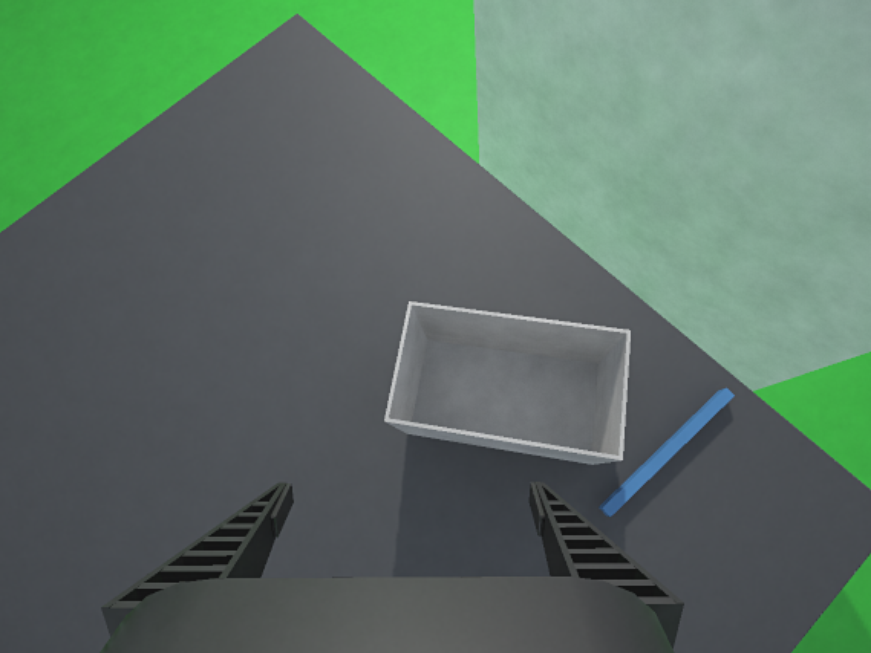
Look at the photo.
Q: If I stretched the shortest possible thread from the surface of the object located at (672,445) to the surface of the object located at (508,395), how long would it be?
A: Approximately 30 mm
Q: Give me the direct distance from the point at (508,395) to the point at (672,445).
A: Approximately 153 mm
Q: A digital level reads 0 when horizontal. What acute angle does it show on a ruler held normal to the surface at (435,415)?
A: Approximately 90°
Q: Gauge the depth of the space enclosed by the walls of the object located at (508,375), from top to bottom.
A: Approximately 101 mm
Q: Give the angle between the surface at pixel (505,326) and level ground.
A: Approximately 90°
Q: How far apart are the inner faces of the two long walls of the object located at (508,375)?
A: Approximately 94 mm
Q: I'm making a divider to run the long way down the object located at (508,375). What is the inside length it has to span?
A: Approximately 172 mm
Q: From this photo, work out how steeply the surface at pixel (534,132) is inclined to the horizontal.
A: Approximately 90°
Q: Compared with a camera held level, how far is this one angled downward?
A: Approximately 71°
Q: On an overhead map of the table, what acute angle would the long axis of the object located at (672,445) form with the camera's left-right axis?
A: Approximately 40°
